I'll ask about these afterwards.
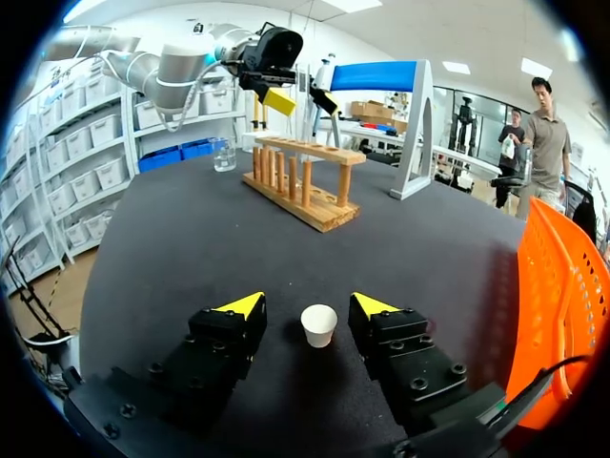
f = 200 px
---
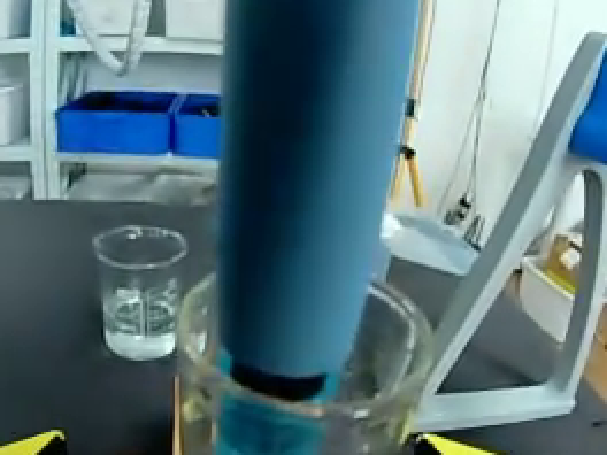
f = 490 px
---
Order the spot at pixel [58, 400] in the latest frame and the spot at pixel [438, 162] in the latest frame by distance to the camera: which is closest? The spot at pixel [58, 400] in the latest frame.
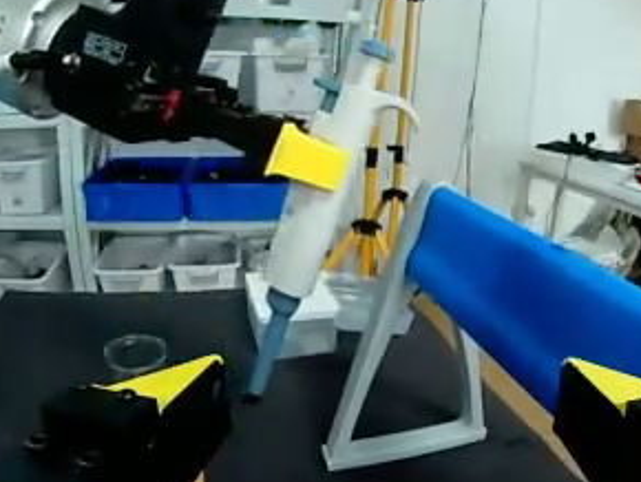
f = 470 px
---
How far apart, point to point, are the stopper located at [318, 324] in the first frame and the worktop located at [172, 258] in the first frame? 17.5 cm.
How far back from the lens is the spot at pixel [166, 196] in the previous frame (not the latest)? 203.8 cm.
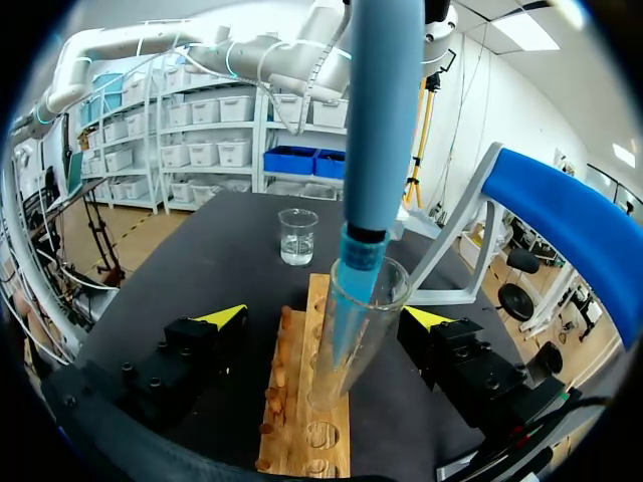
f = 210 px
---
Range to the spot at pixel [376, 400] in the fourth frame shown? 17.7 cm.
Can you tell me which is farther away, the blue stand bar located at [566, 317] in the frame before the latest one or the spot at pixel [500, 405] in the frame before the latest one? The spot at pixel [500, 405] in the frame before the latest one.
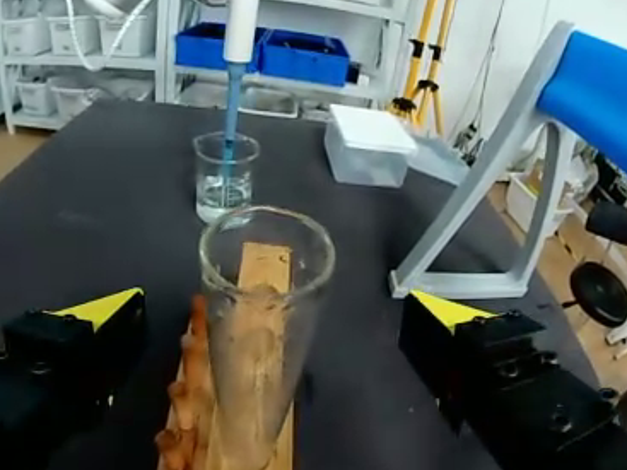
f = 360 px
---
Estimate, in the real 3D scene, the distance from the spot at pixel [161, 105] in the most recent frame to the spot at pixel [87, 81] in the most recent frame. 170.3 cm.
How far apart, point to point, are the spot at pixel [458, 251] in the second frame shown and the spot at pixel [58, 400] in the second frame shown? 41.8 cm.
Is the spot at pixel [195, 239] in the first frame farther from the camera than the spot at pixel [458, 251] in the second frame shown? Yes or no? No.
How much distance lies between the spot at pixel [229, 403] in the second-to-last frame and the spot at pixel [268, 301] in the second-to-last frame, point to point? 16.1 cm.
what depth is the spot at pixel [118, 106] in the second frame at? 200.1 cm.
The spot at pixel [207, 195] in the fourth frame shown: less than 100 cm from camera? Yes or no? No.
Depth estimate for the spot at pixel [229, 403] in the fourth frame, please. 15.3 cm.
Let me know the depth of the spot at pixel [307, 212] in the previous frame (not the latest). 37.3 cm.
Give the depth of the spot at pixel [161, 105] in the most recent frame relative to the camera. 58.7 cm.
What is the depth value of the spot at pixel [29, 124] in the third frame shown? 157.7 cm.
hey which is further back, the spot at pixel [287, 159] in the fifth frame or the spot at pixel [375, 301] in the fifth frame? The spot at pixel [287, 159] in the fifth frame.
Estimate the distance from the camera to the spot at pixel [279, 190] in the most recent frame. 44.4 cm.
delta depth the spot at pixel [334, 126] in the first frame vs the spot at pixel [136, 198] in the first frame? 21.0 cm.
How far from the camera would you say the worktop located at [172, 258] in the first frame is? 18.1 cm.
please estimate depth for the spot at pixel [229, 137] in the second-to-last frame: 195.4 cm.
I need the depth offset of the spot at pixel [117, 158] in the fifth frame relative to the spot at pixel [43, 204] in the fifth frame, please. 10.0 cm.
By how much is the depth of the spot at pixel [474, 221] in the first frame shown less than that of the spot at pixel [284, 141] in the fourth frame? 181.3 cm.
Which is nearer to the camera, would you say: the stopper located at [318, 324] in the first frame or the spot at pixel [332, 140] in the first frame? The stopper located at [318, 324] in the first frame.
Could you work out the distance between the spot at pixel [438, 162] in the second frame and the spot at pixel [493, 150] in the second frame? 37.6 cm.
